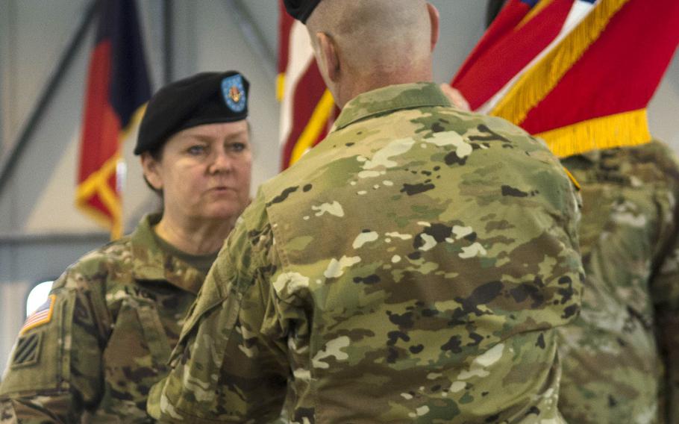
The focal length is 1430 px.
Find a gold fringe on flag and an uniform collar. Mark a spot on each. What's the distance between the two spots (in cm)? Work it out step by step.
Gold fringe on flag: pixel (600, 134), depth ≈ 269.3 cm
Uniform collar: pixel (390, 101), depth ≈ 218.8 cm
Offset across the image ≈ 41.3 cm
Depth offset = 269.3 − 218.8 = 50.5 cm
Straight-line distance = √(offset across the image² + depth offset²) = √(41.3² + 50.5²) = 65.2 cm
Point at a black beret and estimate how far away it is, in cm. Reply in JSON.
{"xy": [192, 107], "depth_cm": 291.0}
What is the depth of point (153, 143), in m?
2.95
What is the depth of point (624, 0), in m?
2.77
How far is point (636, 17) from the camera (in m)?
2.76
